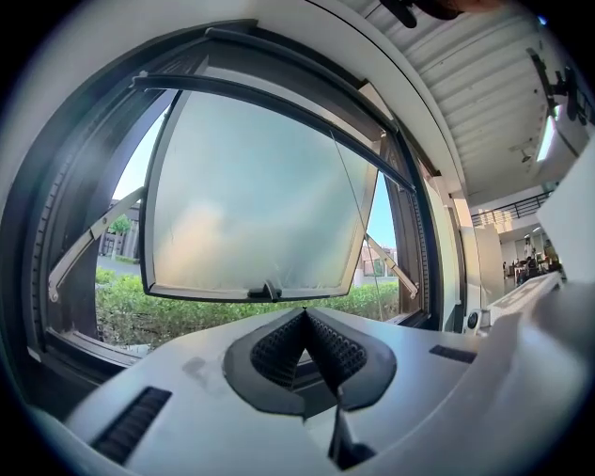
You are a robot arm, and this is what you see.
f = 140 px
The spot at pixel (249, 115) lies at roughly 353 millimeters from the camera.
The spot at pixel (243, 127) lies at roughly 358 millimeters from the camera.
From where the picture was taken, the spot at pixel (330, 226) is about 565 millimeters away.
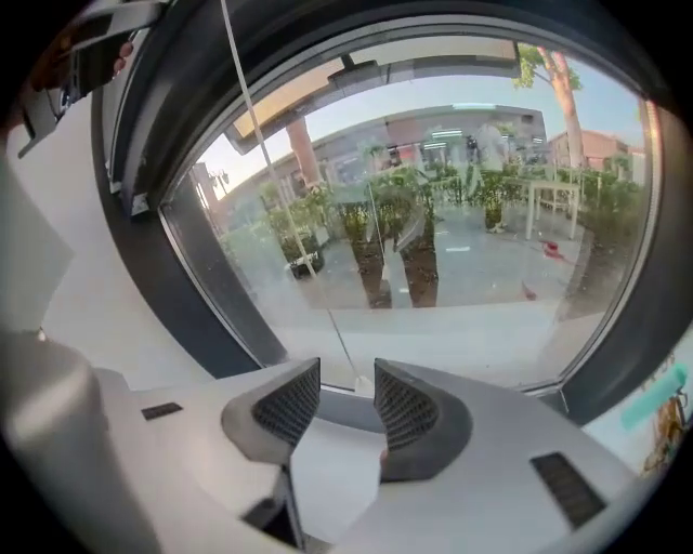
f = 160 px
The spot at pixel (221, 281) lies at roughly 399 millimeters from the camera.
The spot at pixel (194, 306) lies at roughly 325 millimeters from the camera.
From where the picture was taken, the spot at pixel (223, 317) is about 398 millimeters away.
